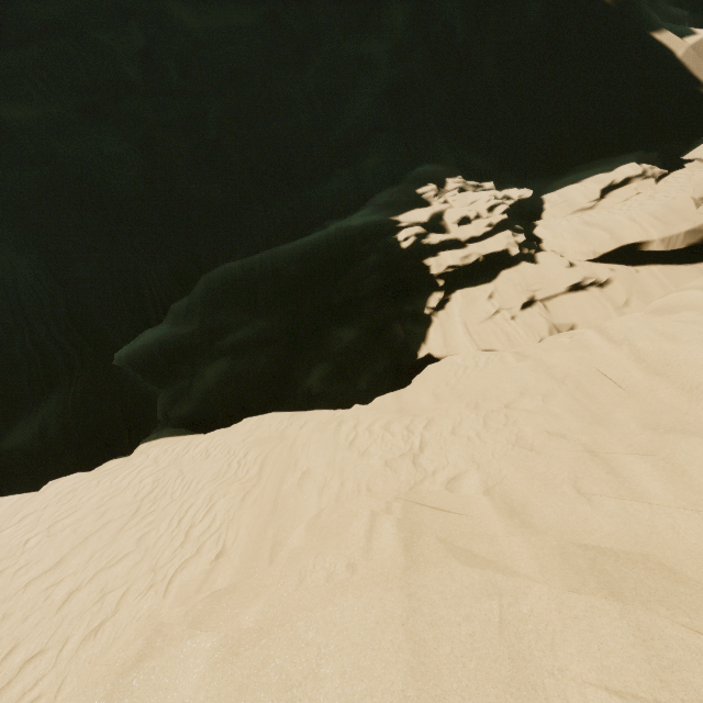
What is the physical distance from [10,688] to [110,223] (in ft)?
64.5

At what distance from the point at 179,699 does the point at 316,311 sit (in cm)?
1410

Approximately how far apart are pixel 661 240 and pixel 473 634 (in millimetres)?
14995

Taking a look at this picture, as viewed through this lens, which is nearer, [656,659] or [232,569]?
[656,659]

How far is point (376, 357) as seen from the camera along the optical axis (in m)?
13.8

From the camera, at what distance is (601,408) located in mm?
4570

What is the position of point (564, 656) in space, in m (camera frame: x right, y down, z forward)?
(1.03, 1.47, 1.70)

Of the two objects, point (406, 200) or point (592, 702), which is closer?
point (592, 702)

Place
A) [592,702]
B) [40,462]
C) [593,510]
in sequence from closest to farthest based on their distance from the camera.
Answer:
[592,702], [593,510], [40,462]

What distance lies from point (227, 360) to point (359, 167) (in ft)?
40.9

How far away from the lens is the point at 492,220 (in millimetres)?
14398

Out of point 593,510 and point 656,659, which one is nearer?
point 656,659

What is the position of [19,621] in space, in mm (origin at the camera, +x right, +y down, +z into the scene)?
(-5373, 4360, 5684)

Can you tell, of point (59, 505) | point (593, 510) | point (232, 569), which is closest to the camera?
point (593, 510)

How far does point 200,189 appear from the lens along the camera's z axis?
18797mm

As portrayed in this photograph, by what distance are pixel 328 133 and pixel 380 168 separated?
3.77m

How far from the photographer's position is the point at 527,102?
58.7 ft

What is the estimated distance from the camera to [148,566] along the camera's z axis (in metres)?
6.03

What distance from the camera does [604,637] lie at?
171cm

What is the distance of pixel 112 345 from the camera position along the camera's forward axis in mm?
20609

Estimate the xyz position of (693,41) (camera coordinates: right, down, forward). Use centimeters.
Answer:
(1542, -1398, 1584)

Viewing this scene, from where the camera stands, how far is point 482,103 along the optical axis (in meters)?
18.3

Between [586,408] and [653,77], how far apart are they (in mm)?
20962
